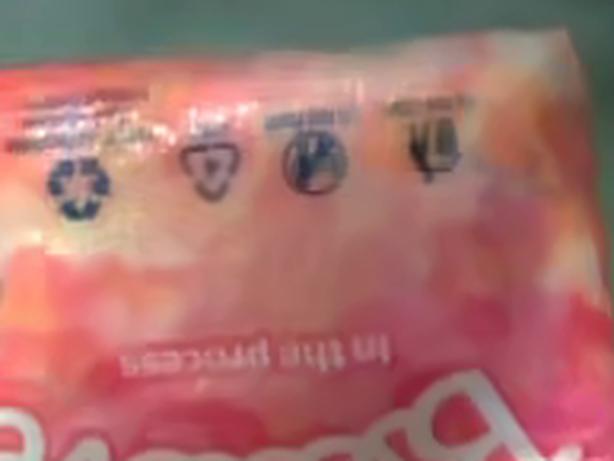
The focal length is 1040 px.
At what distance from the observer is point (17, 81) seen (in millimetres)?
74

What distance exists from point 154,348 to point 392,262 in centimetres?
1.8

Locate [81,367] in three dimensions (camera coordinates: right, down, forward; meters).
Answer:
(-0.016, 0.010, 0.074)

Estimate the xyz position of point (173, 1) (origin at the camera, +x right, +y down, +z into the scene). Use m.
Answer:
(-0.013, -0.023, 0.100)

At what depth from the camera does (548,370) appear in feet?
0.235

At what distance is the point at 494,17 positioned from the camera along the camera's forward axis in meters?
0.099

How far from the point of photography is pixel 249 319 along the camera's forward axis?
0.238ft

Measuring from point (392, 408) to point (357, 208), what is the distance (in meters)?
0.014

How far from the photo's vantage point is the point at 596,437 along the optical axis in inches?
2.84

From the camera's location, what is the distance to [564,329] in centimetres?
7.1

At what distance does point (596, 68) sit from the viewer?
0.099m

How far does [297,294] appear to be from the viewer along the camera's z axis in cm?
7.2

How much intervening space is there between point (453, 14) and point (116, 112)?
1.60 inches

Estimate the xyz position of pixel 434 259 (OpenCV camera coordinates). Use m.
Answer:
(0.009, 0.002, 0.071)

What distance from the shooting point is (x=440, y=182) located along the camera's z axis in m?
0.071
